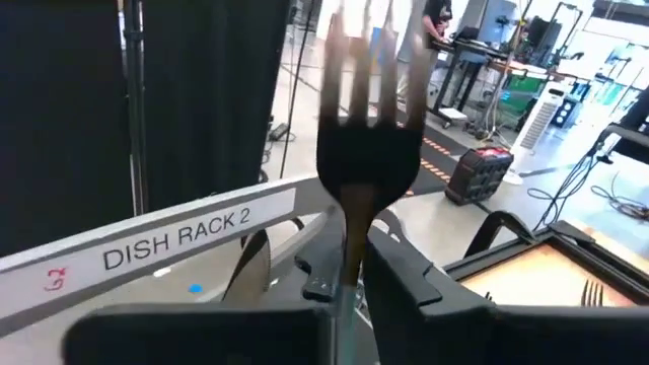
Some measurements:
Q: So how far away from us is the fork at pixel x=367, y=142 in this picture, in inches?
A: 3.5 in.
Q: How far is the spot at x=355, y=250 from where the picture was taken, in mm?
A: 95 mm.
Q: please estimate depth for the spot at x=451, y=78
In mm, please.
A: 3933 mm.
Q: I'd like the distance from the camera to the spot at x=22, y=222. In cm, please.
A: 104.3 cm.
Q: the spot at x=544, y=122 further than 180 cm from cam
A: Yes.
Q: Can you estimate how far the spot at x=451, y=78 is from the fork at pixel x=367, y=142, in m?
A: 4.315 m.
